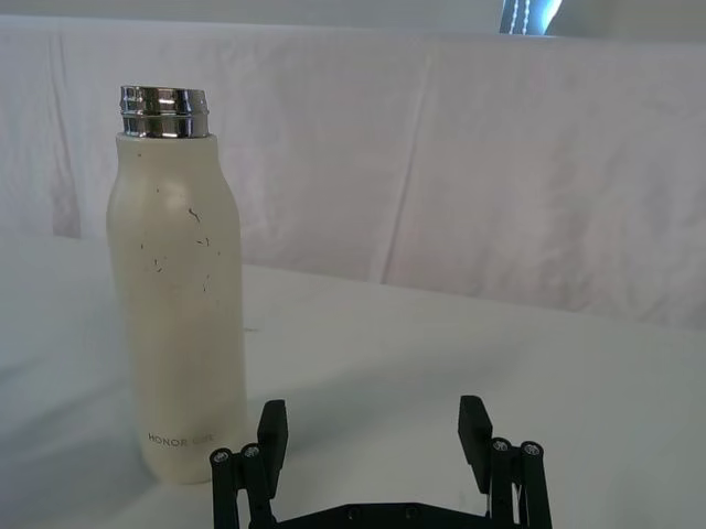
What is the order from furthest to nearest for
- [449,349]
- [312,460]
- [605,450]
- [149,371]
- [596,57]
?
[596,57]
[449,349]
[605,450]
[312,460]
[149,371]

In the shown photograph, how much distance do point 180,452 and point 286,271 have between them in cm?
36.6

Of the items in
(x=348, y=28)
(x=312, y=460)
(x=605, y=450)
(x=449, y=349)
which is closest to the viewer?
(x=312, y=460)

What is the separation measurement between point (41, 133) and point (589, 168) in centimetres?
76.8

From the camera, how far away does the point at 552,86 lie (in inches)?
19.30

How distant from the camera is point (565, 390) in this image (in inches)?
14.80

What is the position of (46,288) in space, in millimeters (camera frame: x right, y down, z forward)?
(-361, 20, 500)

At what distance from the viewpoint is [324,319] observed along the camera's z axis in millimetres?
477

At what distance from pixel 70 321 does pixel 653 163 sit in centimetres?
65.9

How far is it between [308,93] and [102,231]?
0.406 m

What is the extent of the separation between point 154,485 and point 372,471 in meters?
0.133

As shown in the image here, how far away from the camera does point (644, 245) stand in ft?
1.740

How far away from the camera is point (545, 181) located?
1.726ft

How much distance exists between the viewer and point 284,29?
0.533 m

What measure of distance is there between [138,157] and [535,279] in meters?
0.505

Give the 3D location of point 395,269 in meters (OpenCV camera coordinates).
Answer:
(0.053, -0.003, 0.604)

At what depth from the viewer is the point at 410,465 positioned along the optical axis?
28.8 cm

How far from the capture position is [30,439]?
0.945ft

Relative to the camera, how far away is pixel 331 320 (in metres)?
0.475

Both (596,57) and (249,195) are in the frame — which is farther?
(249,195)

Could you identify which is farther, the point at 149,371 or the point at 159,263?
the point at 149,371

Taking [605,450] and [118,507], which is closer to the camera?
[118,507]

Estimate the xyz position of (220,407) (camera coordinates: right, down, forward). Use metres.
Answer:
(-0.079, 0.078, 0.248)
